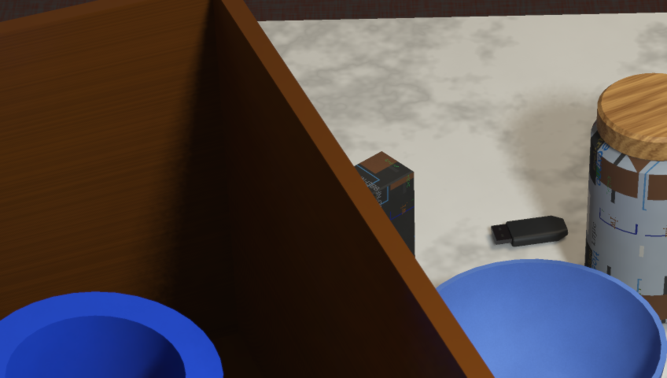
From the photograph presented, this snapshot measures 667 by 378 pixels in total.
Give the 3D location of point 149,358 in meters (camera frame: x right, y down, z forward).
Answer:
(-0.081, 0.074, 0.958)

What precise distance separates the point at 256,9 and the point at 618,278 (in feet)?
5.911

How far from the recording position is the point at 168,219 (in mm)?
1105

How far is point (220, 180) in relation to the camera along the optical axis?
1104mm

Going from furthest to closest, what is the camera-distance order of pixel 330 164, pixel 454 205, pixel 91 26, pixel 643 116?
1. pixel 454 205
2. pixel 643 116
3. pixel 91 26
4. pixel 330 164

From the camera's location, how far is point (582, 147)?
50.99 inches

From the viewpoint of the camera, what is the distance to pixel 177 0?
1033 millimetres

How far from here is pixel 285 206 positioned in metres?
1.004

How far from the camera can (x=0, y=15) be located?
2914mm

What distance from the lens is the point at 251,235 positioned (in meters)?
1.083

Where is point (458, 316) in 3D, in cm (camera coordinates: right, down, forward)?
(6.5, 6.6, 112.5)

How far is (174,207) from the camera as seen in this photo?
1.102 metres

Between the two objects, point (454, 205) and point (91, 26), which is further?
point (454, 205)

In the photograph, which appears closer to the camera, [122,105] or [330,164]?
[330,164]

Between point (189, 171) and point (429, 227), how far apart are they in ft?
0.640

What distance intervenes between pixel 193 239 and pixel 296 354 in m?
0.100

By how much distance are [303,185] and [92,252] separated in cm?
17.6
